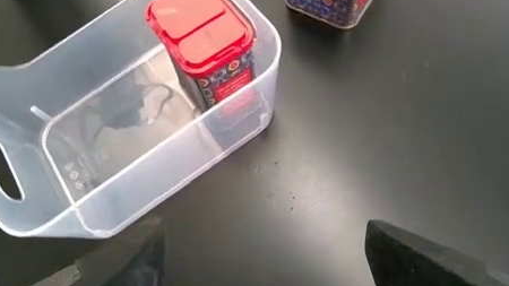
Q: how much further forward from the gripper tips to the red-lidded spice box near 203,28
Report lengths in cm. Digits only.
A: 14
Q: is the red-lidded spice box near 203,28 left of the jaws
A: yes
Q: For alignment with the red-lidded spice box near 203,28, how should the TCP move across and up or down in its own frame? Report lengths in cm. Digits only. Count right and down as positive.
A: [-3, -6]
